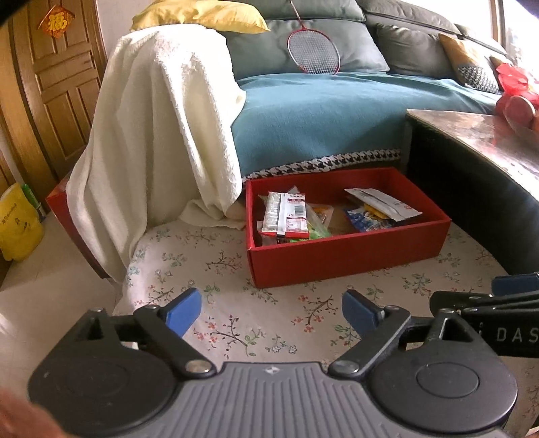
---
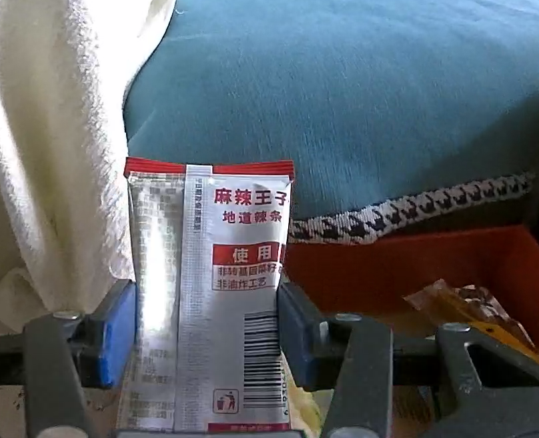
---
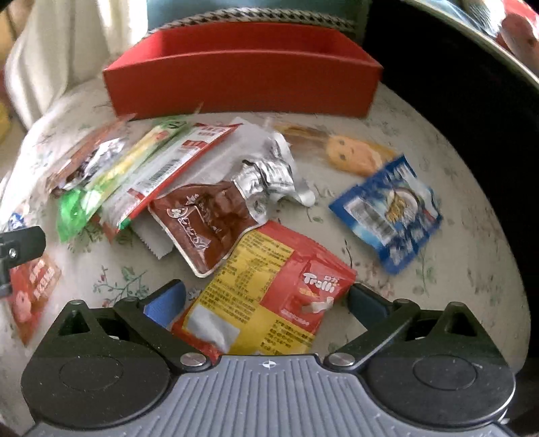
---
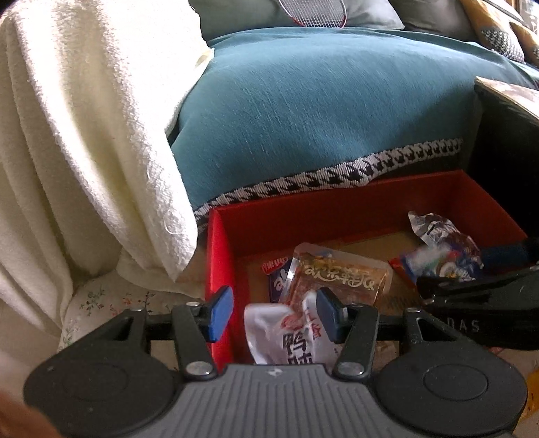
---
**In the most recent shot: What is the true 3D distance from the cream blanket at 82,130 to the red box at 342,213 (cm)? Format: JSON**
{"value_cm": 23.2}

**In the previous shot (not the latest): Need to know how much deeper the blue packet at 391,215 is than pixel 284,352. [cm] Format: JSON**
{"value_cm": 4.0}

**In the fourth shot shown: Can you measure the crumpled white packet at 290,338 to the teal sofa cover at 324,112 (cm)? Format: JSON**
{"value_cm": 17.3}

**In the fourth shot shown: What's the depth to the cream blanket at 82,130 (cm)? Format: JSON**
{"value_cm": 13.7}

